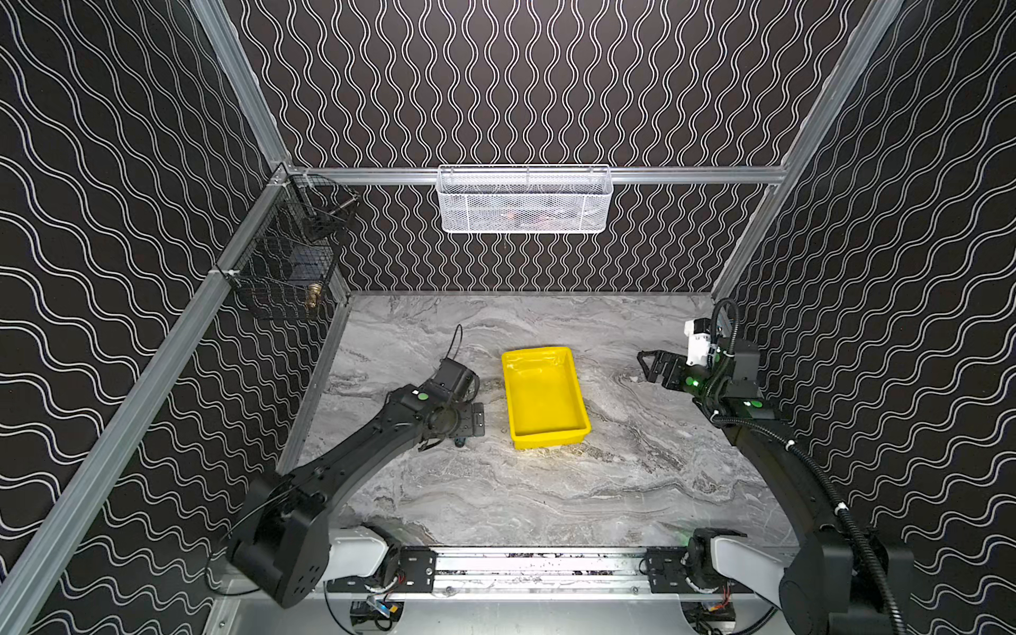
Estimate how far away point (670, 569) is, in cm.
75.5
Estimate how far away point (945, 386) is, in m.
0.59
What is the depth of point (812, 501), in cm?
45.8
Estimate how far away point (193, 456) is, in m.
0.69
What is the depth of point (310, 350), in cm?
109.3
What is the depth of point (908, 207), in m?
0.66
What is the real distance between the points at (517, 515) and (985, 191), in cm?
90.7
